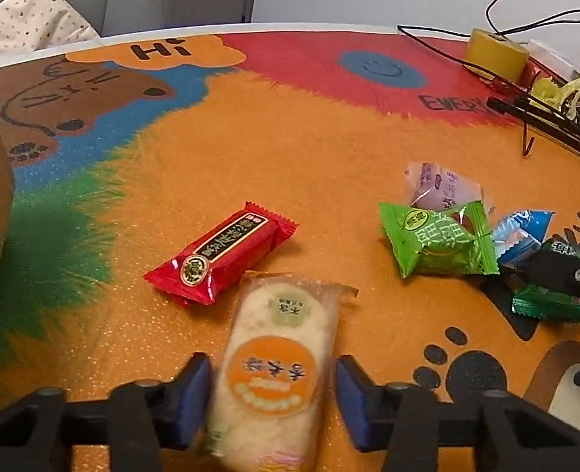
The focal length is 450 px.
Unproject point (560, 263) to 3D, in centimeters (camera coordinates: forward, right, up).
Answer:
(17.5, 12.2, -1.1)

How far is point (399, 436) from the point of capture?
78mm

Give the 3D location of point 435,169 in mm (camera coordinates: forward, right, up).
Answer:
(254, 86, 40)

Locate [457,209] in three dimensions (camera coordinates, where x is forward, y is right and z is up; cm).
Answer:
(23.1, 9.1, 1.5)

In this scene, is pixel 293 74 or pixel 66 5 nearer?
pixel 293 74

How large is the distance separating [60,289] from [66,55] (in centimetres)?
28.4

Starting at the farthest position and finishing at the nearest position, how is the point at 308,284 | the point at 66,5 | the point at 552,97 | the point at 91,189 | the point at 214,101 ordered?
the point at 66,5
the point at 552,97
the point at 214,101
the point at 91,189
the point at 308,284

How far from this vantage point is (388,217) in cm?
22.8

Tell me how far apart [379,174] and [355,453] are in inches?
7.20

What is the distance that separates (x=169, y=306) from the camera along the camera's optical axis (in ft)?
0.607

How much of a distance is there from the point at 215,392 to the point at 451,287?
14.1cm

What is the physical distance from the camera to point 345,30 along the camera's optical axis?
0.510 m

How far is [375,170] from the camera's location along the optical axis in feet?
0.945

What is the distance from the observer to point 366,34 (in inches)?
20.39

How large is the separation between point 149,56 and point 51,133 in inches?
5.66

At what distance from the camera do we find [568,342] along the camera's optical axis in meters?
0.209

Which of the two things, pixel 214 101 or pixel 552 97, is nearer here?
pixel 214 101

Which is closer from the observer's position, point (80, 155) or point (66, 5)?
point (80, 155)

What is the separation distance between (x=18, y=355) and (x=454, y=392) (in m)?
0.184

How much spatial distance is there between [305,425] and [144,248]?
0.119m

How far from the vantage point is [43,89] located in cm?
30.5

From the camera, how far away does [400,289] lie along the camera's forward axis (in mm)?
215

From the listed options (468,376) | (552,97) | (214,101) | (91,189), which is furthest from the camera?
(552,97)
